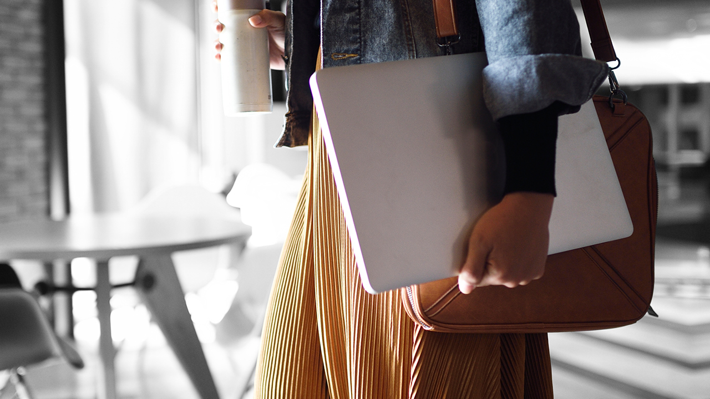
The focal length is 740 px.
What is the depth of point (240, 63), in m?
1.097
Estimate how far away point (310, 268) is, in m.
0.948
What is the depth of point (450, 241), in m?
0.733
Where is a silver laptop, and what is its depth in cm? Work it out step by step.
Pixel: (444, 167)
Edges: (324, 138), (625, 209)
Size in pixels = sqrt((625 - 324)^2 + (209 - 138)^2) = 309 px
Actual size: about 31.0 cm
Depth = focal length * actual size / size in pixels = 740 * 31.0 / 309 = 74.2 cm
